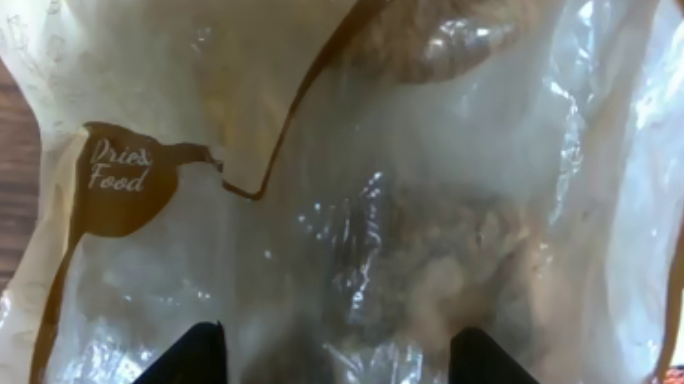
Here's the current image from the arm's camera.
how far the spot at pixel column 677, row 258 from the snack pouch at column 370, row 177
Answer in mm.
about 60 mm
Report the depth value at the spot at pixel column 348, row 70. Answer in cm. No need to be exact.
about 10 cm
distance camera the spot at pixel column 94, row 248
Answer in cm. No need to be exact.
about 11 cm
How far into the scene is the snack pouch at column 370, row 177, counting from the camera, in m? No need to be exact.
about 0.11 m
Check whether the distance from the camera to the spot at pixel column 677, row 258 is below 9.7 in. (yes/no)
yes
